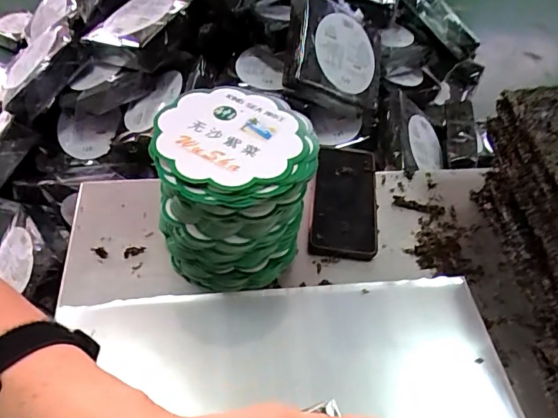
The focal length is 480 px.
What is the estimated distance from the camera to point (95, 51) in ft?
3.106

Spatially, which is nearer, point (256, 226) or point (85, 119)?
point (256, 226)

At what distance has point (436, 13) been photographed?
1009 mm

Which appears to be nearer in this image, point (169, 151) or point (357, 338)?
point (169, 151)

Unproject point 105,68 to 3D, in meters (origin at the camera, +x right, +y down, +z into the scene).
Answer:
(-0.342, -0.279, 0.942)

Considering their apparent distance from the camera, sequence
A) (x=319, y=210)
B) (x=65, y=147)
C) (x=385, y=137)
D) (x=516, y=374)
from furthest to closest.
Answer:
(x=65, y=147) → (x=385, y=137) → (x=319, y=210) → (x=516, y=374)

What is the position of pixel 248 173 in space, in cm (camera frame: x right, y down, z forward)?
(-2.6, -3.0, 40.3)

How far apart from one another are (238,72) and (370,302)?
58.7 cm

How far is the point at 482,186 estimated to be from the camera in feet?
1.983

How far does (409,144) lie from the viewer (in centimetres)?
88.4

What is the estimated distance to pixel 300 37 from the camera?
82.0cm

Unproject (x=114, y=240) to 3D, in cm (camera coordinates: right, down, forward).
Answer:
(-18.0, 3.4, 52.2)

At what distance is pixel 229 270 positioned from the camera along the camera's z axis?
18.47 inches

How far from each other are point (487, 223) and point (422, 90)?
1.915 feet

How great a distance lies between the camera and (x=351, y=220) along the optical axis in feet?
1.783

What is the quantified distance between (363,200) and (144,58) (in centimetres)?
54.1

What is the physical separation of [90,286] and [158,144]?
17.3cm

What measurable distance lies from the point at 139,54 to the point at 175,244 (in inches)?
20.93

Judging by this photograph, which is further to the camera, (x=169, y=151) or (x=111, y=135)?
(x=111, y=135)

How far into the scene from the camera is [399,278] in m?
0.515

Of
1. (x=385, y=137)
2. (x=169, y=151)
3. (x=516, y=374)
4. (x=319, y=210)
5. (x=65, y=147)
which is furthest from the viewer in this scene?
(x=65, y=147)

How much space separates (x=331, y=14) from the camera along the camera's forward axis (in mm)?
865

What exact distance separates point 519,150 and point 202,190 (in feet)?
1.112
